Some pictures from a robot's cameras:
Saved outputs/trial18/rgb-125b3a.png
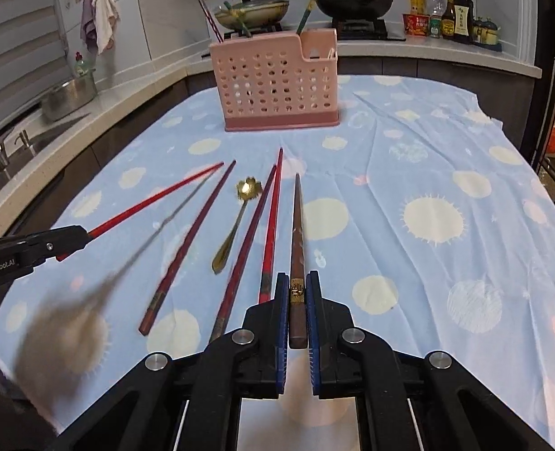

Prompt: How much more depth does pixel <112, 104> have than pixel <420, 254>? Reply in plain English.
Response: It's 380 millimeters farther away.

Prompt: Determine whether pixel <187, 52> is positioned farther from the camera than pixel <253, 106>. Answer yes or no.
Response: yes

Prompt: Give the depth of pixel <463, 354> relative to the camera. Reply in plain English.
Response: 139 millimeters or so.

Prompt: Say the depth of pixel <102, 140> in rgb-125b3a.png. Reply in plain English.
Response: Around 554 millimeters.

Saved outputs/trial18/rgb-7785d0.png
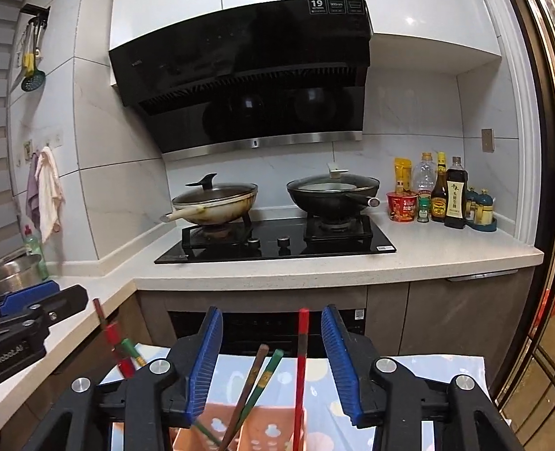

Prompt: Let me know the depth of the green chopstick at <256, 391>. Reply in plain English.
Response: The camera is 204 millimeters from the green chopstick at <256, 391>.

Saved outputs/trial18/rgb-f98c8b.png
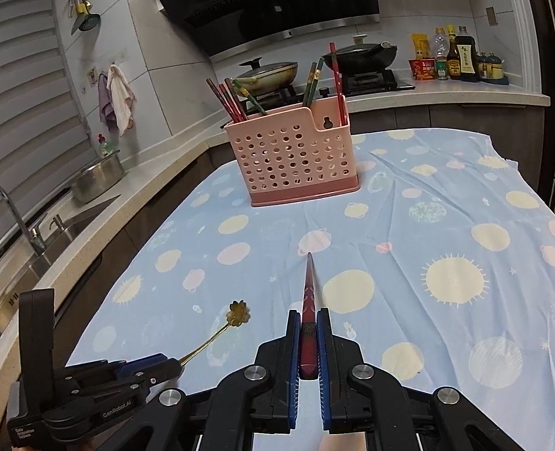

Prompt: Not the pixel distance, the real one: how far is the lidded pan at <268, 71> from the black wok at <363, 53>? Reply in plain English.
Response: ~379 millimeters

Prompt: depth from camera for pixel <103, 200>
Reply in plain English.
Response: Its depth is about 794 millimeters.

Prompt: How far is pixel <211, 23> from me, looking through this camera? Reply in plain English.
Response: I'd estimate 1052 millimeters.

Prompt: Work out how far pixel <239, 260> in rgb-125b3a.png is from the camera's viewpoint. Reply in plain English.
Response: About 232 millimeters from the camera.

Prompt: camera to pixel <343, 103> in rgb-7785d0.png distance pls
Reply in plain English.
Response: 963 millimeters.

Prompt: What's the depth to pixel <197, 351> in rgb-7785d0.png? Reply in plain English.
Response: Somewhere near 86 millimeters.

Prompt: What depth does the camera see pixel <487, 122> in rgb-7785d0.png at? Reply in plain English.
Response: It's roughly 818 millimeters from the lens.

